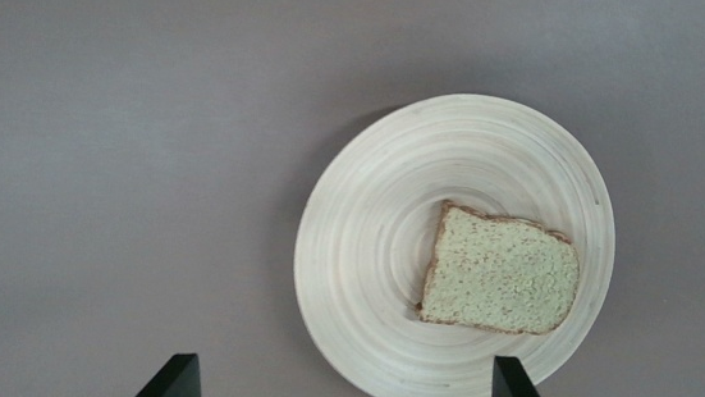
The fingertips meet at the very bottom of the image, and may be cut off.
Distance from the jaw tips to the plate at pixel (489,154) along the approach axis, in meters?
roughly 0.300 m
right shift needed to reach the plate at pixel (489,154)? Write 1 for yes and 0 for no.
1
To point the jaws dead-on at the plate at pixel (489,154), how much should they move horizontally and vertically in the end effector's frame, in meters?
right by 0.113 m, up by 0.076 m
